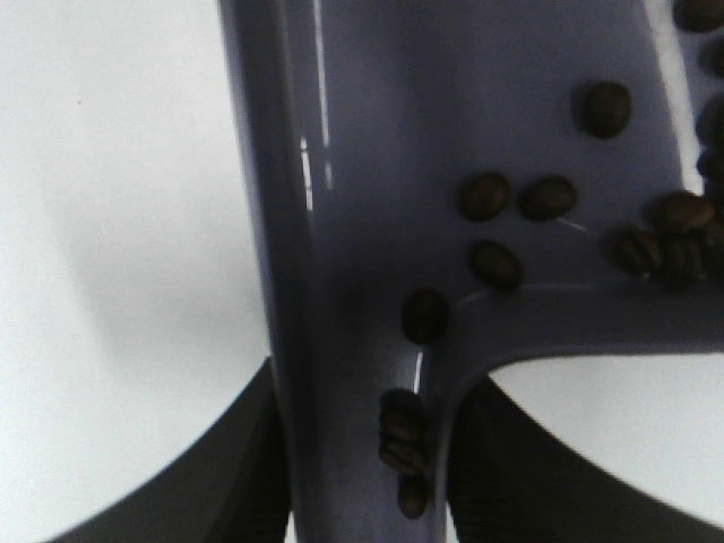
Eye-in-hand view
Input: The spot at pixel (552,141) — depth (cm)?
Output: About 11.0 cm from the camera.
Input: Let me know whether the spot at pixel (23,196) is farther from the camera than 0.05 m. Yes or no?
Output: Yes.
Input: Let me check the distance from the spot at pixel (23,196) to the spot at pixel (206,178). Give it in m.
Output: I'd say 0.046 m.
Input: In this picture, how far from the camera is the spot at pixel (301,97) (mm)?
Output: Roughly 113 mm.
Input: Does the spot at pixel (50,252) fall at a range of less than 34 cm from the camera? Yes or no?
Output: Yes.
